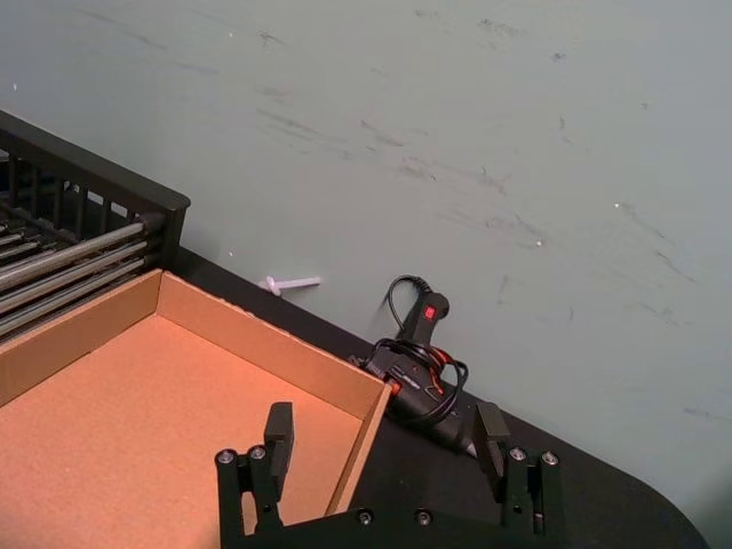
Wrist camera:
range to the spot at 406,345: 36 centimetres
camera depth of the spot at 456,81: 34 centimetres
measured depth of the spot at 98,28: 42 centimetres
